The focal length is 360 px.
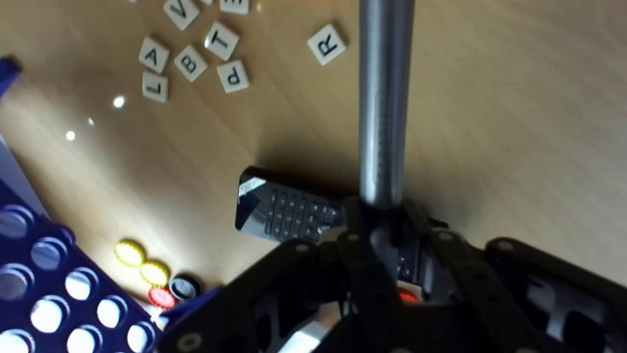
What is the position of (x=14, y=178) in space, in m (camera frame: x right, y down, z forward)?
(-0.294, -0.001, 0.352)

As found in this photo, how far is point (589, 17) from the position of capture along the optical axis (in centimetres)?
20.0

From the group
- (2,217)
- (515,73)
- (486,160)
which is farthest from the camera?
(2,217)

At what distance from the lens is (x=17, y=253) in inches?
10.69

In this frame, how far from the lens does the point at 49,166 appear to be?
343mm

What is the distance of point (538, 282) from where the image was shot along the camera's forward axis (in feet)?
0.35

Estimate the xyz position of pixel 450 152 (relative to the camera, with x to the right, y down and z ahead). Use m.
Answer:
(0.095, -0.019, 0.253)

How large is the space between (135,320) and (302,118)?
0.772 ft

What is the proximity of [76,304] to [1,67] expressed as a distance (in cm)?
20.2

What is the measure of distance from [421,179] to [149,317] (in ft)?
0.90

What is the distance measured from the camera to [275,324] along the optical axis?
0.344 ft

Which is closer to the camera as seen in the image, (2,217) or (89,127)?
(2,217)

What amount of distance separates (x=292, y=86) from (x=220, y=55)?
0.06m

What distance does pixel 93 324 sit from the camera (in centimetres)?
29.3

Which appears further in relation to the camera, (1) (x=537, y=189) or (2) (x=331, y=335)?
(1) (x=537, y=189)

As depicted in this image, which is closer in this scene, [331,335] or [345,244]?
[331,335]

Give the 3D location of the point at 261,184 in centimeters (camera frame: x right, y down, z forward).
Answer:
(-4.1, 0.4, 27.2)

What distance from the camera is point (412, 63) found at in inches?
9.14

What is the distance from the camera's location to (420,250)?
13.4 centimetres

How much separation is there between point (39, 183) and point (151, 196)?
125 mm

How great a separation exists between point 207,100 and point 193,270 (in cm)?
18.3

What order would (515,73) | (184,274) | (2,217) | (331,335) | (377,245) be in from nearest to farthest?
(331,335)
(377,245)
(515,73)
(2,217)
(184,274)

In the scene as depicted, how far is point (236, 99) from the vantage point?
0.888 ft
